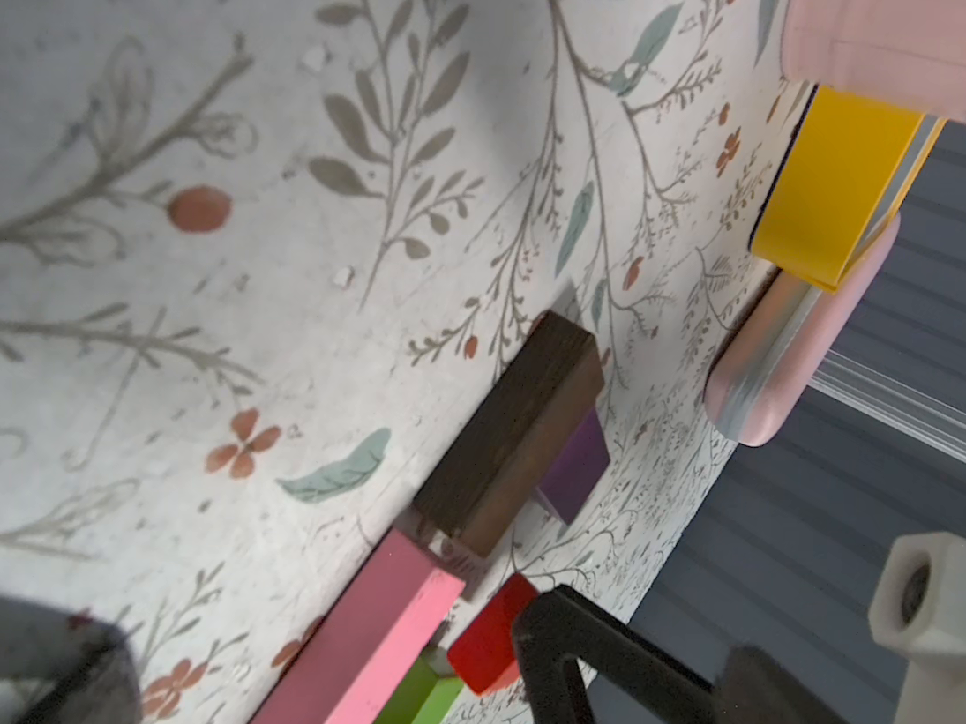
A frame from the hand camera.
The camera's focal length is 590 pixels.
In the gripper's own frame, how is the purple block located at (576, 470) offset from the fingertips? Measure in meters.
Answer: Move the gripper 0.047 meters to the right, 0.034 meters down and 0.092 meters forward.
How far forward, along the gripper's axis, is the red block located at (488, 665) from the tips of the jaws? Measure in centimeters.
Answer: I'd say 3.5 centimeters.
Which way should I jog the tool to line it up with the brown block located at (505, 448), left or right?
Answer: Right, that's it.
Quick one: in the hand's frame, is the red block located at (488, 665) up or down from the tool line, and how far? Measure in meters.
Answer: The up/down move of the end effector in its own frame that lines it up with the red block located at (488, 665) is 0.045 meters down.
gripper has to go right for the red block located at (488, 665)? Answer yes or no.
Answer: Yes
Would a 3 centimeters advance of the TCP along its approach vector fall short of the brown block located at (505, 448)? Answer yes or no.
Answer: Yes
